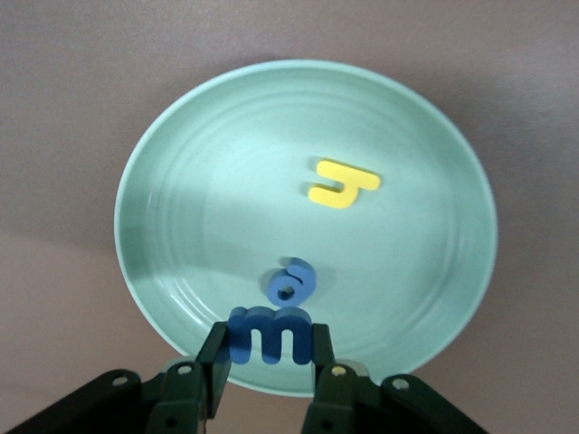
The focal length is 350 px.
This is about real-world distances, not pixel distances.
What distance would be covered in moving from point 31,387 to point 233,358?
23.9cm

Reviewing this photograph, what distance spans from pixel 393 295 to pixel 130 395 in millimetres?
155

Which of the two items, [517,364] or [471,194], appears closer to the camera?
[471,194]

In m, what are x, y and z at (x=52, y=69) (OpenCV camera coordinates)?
(-0.124, -0.079, 0.180)

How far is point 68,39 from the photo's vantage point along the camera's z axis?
174 mm

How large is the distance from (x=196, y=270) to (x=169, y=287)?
2.0 centimetres

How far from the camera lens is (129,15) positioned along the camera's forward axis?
168 millimetres

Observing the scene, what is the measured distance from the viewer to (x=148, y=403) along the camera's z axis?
0.348ft

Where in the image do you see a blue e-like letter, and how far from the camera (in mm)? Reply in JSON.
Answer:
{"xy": [294, 278], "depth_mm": 209}

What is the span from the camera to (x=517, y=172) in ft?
0.611

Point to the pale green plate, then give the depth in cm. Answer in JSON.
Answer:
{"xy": [181, 162], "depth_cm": 18.5}

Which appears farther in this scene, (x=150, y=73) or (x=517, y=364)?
(x=517, y=364)

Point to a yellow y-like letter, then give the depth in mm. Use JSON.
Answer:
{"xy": [343, 183], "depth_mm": 185}

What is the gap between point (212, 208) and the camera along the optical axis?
202mm

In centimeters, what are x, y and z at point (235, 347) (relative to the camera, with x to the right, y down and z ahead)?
(-2.4, 5.5, 15.0)

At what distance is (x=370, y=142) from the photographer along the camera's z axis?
0.586 ft

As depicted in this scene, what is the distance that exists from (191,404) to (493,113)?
0.184 metres

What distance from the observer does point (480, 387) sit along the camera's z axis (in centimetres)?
25.0

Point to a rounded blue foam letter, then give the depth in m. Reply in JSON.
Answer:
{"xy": [270, 334], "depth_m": 0.146}

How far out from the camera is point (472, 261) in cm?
18.5

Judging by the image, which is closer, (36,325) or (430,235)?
(430,235)
